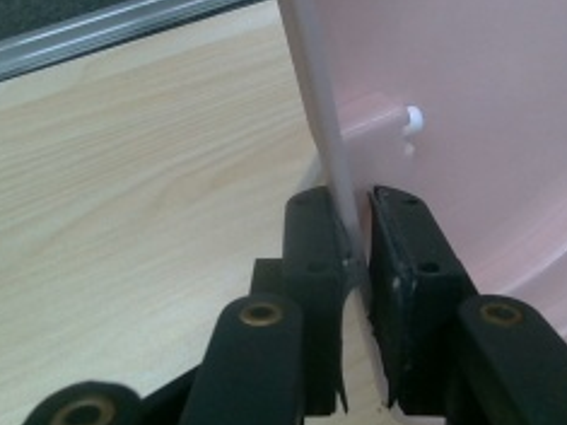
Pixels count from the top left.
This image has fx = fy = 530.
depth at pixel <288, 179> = 0.300 meters
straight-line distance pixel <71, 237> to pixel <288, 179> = 0.122 meters
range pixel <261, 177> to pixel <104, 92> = 0.110 meters
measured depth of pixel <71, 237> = 0.287 meters
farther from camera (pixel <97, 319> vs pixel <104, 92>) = pixel <104, 92>
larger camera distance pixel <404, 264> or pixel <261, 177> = pixel <261, 177>
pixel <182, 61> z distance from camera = 0.327 meters
